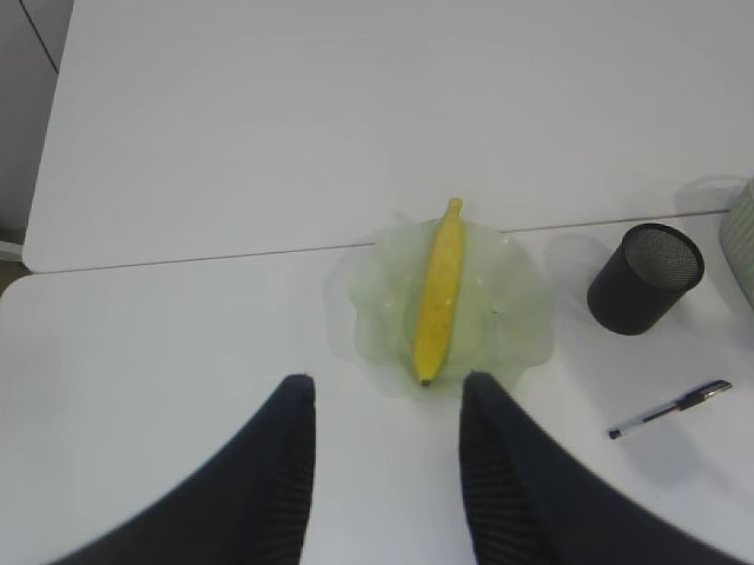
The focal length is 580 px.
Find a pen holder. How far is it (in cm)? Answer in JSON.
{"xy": [655, 265], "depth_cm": 60.9}
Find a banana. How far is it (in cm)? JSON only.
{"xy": [445, 253], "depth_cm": 63.1}
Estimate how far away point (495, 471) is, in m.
0.091
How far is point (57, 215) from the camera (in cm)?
69.8
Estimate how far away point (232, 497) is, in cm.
7.5
